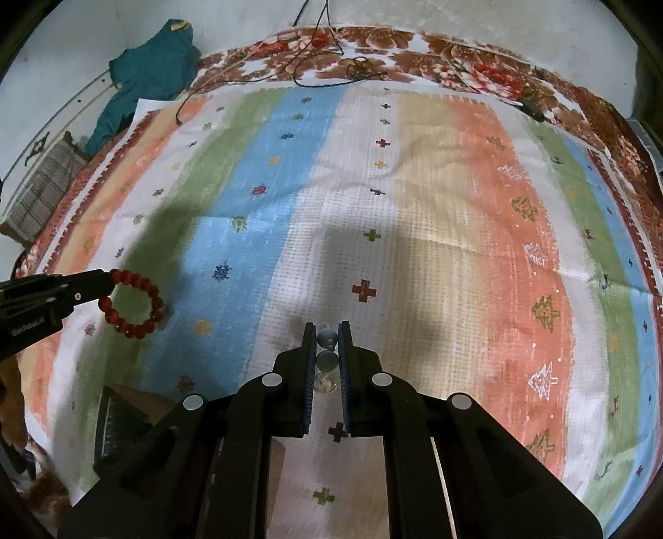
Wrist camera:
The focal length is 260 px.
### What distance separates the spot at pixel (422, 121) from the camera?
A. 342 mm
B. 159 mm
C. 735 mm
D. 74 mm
A. 342 mm

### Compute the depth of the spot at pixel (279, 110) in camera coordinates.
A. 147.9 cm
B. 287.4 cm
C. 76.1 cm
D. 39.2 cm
D. 39.2 cm

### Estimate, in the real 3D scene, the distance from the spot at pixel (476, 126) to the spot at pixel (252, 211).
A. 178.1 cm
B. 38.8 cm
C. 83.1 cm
B. 38.8 cm

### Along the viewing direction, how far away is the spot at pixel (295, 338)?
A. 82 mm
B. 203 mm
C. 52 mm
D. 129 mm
B. 203 mm

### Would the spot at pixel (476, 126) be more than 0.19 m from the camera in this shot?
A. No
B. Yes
B. Yes

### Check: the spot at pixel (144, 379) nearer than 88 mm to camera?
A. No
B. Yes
A. No

